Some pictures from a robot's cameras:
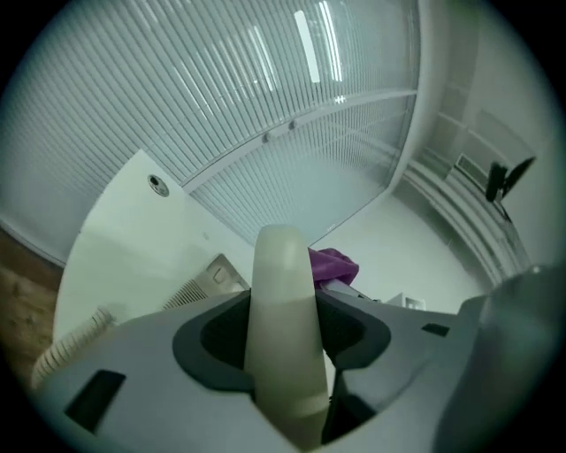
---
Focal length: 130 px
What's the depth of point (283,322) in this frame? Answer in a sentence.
The z-distance from the camera to point (283,322) is 7.3 centimetres.
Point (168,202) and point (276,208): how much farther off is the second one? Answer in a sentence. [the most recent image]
With point (168,202) set to zero depth, point (276,208) sits at 46.0 centimetres.
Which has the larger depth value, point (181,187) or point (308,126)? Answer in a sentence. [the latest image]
Comparing point (308,126) and point (181,187), the more distant object is point (308,126).
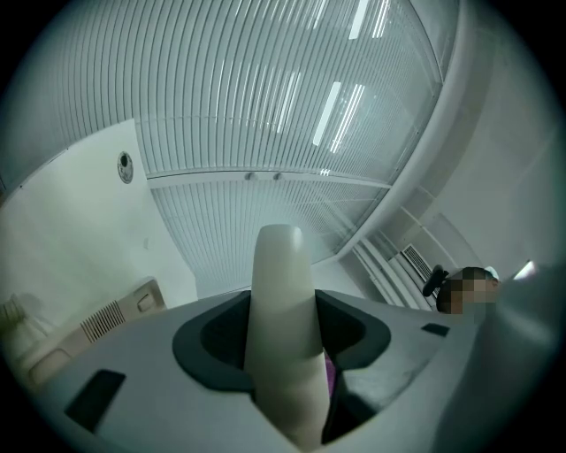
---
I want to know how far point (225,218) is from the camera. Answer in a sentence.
The picture puts point (225,218) at a depth of 55.0 centimetres.
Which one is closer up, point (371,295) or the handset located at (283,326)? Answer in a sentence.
Between the handset located at (283,326) and point (371,295), the nearer to the camera turns out to be the handset located at (283,326).
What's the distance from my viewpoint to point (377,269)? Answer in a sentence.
From the viewpoint of this photo, point (377,269) is 162.4 centimetres away.
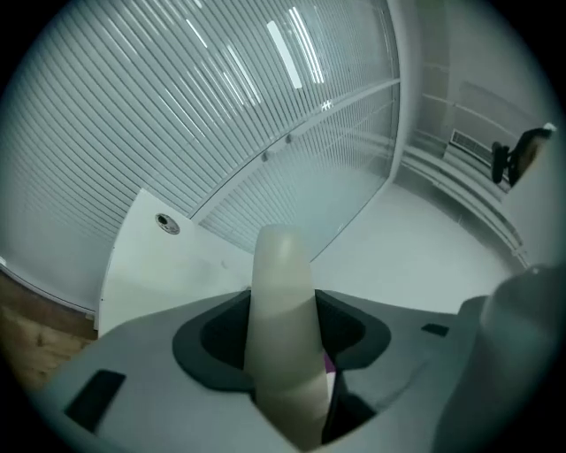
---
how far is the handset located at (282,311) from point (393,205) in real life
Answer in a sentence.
The distance separating point (393,205) and the handset located at (282,311) is roughly 180.2 centimetres.
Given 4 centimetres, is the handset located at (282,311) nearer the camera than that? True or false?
false
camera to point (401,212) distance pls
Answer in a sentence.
The camera is separated from point (401,212) by 124.7 centimetres.
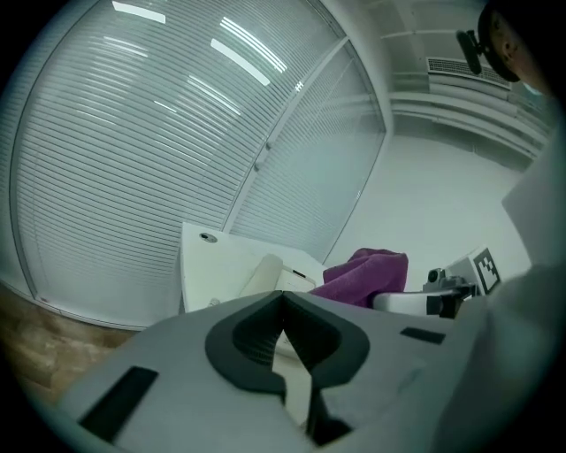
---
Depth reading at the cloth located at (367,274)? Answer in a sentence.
The cloth located at (367,274) has a depth from the camera of 11.8 centimetres.
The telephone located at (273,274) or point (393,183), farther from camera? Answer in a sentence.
For the telephone located at (273,274) versus point (393,183), the deeper object is point (393,183).
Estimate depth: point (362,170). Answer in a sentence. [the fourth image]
From the lens, point (362,170) is about 115.2 centimetres away.
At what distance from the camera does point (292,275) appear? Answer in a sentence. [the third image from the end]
Point (292,275) appears at a camera distance of 10.3 centimetres.
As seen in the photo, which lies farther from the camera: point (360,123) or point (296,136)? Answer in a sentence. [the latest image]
Of point (360,123) and point (296,136), the one with the larger depth is point (360,123).
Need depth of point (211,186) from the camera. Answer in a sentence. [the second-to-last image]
Point (211,186) lies at roughly 38.4 centimetres from the camera.
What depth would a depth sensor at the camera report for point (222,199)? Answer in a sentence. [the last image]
From where the picture was taken, point (222,199) is about 52.8 centimetres away.
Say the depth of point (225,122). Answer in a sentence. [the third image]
Seen from the camera, point (225,122) lies at a depth of 29.9 centimetres.
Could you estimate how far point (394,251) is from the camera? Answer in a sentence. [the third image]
The camera sees point (394,251) at a depth of 110.8 centimetres.
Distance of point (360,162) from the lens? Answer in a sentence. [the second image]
From the look of it, point (360,162) is 67.4 centimetres from the camera.
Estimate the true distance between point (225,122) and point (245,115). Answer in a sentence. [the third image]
From point (225,122) to point (245,115) it is 6.5 centimetres.
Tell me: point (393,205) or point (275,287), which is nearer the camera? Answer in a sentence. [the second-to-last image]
When point (393,205) and point (275,287) are compared by distance to the camera, the closer is point (275,287).
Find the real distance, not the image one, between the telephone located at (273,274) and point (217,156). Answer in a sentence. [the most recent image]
The real-world distance between the telephone located at (273,274) and point (217,156) is approximately 47.5 centimetres.
